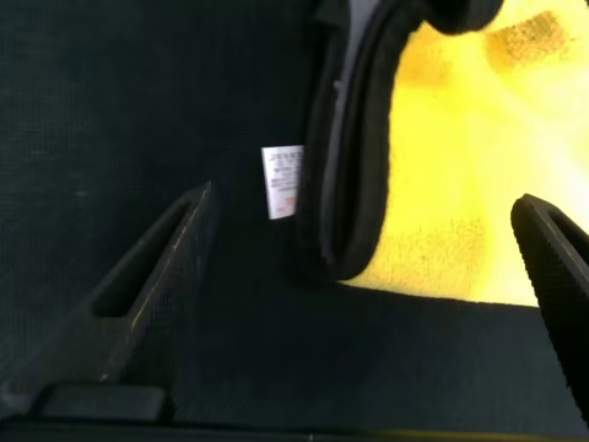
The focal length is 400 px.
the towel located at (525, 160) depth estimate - 16.9 cm.
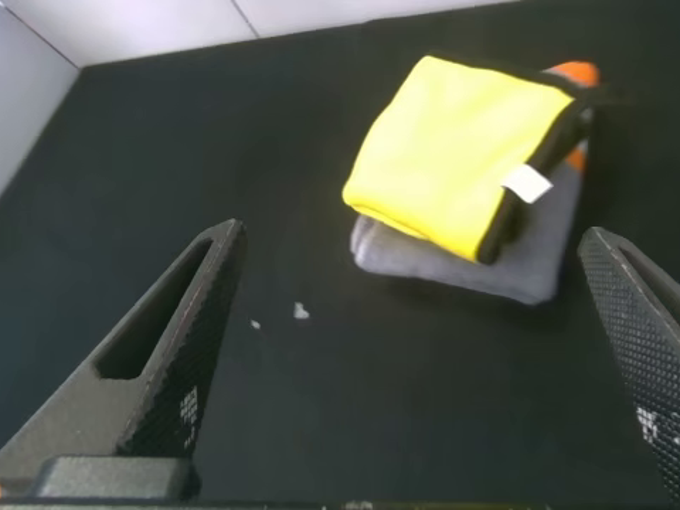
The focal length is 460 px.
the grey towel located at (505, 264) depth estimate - 30.4 cm.
